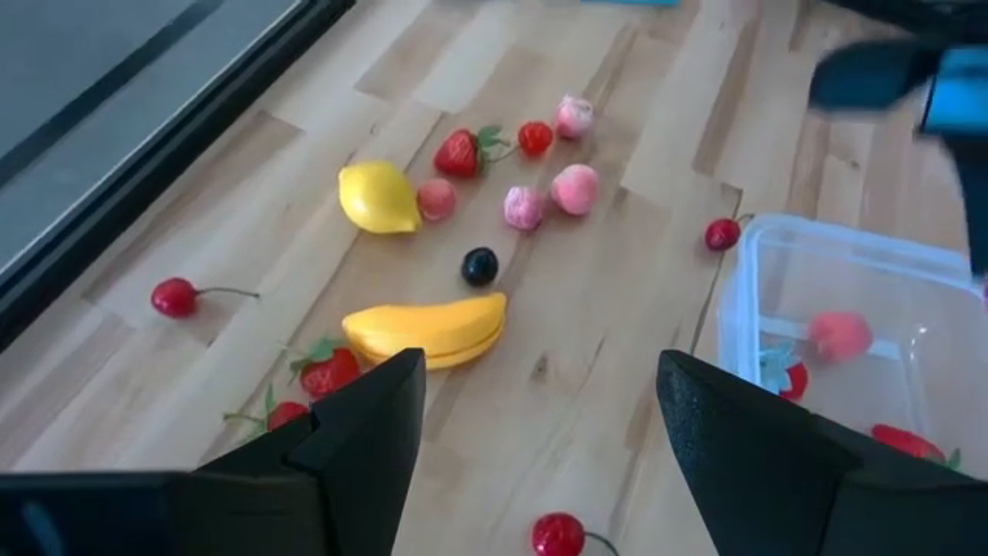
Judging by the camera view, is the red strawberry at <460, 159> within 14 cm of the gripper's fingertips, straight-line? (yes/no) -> no
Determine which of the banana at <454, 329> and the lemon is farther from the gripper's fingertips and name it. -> lemon
